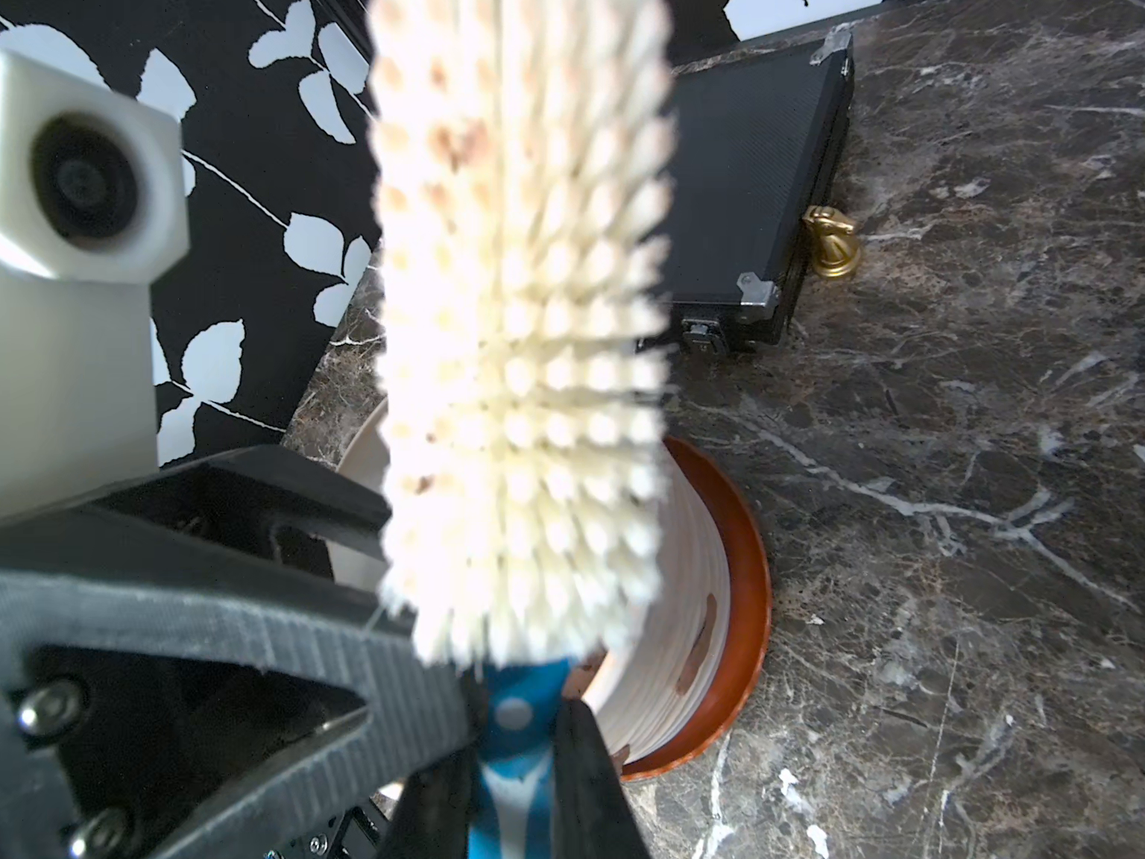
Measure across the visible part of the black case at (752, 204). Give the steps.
True size ≈ 20.5 cm
Opposite edges: (741, 348), (764, 54)
Apparent size = √((764 - 741)² + (348 - 54)²) = 295 px
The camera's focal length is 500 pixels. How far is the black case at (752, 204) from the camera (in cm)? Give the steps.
Distance from the camera = focal length · true size / apparent size = 500 · 20.5 / 295 = 34.7 cm
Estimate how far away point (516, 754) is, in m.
0.07
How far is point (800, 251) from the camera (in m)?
0.34
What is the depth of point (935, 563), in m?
0.27
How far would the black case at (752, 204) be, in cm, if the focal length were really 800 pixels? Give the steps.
Distance from the camera = focal length · true size / apparent size = 800 · 20.5 / 295 = 55.6 cm
